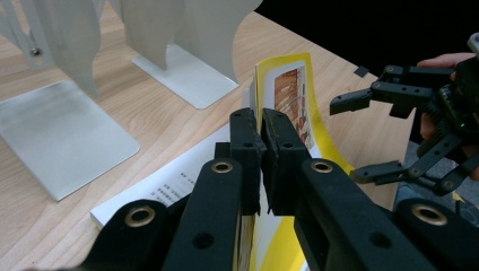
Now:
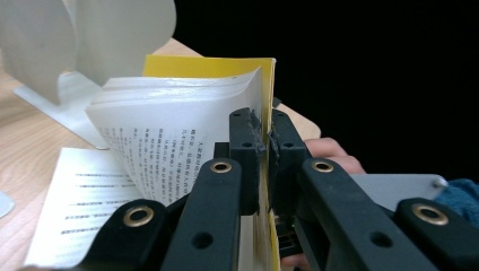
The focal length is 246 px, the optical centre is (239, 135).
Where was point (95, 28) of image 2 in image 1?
[193, 0]
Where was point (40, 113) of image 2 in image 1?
[150, 78]
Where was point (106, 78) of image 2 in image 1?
[200, 48]
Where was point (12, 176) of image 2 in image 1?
[137, 126]
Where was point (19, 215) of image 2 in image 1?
[144, 155]
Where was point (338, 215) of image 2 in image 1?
on the gripper
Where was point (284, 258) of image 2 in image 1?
hidden
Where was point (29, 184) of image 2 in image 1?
[149, 133]
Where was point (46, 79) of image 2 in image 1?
[157, 47]
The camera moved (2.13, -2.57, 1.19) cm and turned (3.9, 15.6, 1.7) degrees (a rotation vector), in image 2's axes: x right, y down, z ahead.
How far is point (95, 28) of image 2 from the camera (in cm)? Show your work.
Same point in image 1: (193, 0)
Lens distortion: small
Without the rotation = (193, 0) rotated by (-3.9, -15.6, -1.7) degrees = (117, 12)
Parallax in x = 117 − 95 = 22 px
Pixels from centre = 117 − 239 = -122 px
Depth = (focal length × move right − pixels from centre × move ahead) ÷ parallax = (246 × 2.13 − (-122) × 1.19) ÷ 22 = (523.98 − (-145.18)) ÷ 22 = 669.16 ÷ 22 = 30.4 cm
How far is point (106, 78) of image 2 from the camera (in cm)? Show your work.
Same point in image 1: (200, 48)
Lens distortion: small
Without the rotation = (200, 48) rotated by (-3.9, -15.6, -1.7) degrees = (126, 62)
Parallax in x = 126 − 106 = 20 px
Pixels from centre = 126 − 239 = -113 px
Depth = (focal length × move right − pixels from centre × move ahead) ÷ parallax = (246 × 2.13 − (-113) × 1.19) ÷ 20 = (523.98 − (-134.47)) ÷ 20 = 658.45 ÷ 20 = 32.9 cm
